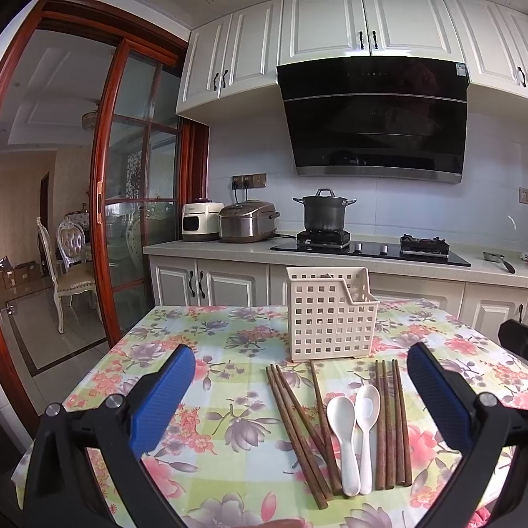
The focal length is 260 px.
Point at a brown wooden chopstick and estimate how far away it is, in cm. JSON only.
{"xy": [333, 473], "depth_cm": 19.7}
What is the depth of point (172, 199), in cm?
158.9
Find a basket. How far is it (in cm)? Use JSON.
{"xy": [333, 308], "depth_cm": 40.0}
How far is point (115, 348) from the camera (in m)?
0.403
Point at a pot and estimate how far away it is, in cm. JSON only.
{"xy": [324, 211], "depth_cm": 110.5}
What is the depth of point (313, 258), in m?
0.917
